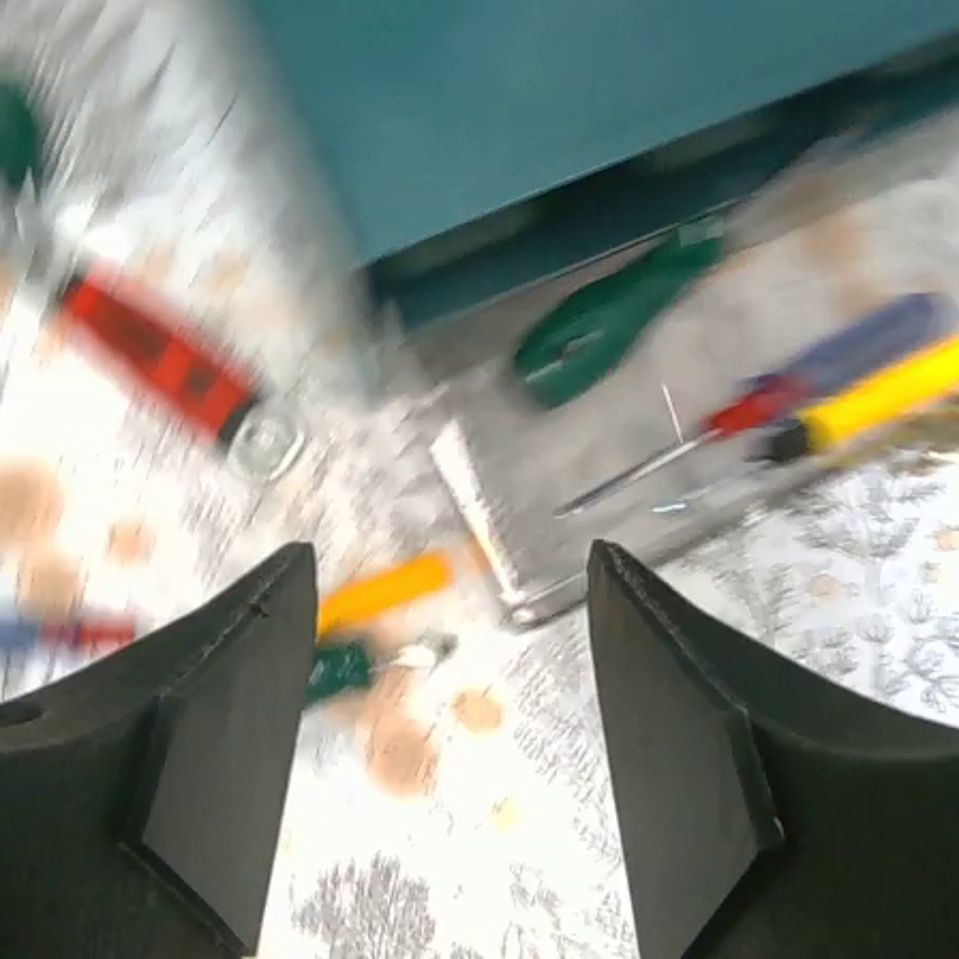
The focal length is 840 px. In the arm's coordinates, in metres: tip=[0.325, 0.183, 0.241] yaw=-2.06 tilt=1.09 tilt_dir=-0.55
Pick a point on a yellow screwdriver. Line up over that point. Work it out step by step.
Yellow screwdriver: pixel (897, 388)
Where the gripper would land: (407, 605)
Offset right in the image: about 0.176 m
Offset up in the image: about 0.076 m
Image right, in the arm's axes = (cos(yaw), sin(yaw)) = (cos(-2.06), sin(-2.06)) = (-0.470, -0.883)
Image up, in the arm's axes = (-sin(yaw), cos(yaw)) = (0.883, -0.470)
Move = offset right * image right + offset up * image up = 0.176 * (-0.470, -0.883) + 0.076 * (0.883, -0.470) = (-0.016, -0.191) m
New position = tip + move = (0.325, 0.183) + (-0.016, -0.191) = (0.309, -0.008) m
Length of the move = sqrt((-0.016)^2 + (-0.191)^2) = 0.192 m
Lined up before moving (within 0.02 m)? 0.192 >= 0.02, so no
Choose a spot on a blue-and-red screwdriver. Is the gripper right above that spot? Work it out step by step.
Blue-and-red screwdriver: pixel (844, 360)
Where the gripper would land: (407, 605)
Offset right in the image: about 0.157 m
Offset up in the image: about 0.086 m
Image right, in the arm's axes = (cos(yaw), sin(yaw)) = (cos(-2.06), sin(-2.06)) = (-0.470, -0.883)
Image up, in the arm's axes = (-sin(yaw), cos(yaw)) = (0.883, -0.470)
Move = offset right * image right + offset up * image up = 0.157 * (-0.470, -0.883) + 0.086 * (0.883, -0.470) = (0.002, -0.179) m
New position = tip + move = (0.325, 0.183) + (0.002, -0.179) = (0.327, 0.004) m
Length of the move = sqrt(0.002^2 + (-0.179)^2) = 0.179 m
Lined up (within 0.02 m)? 0.179 >= 0.02, so no
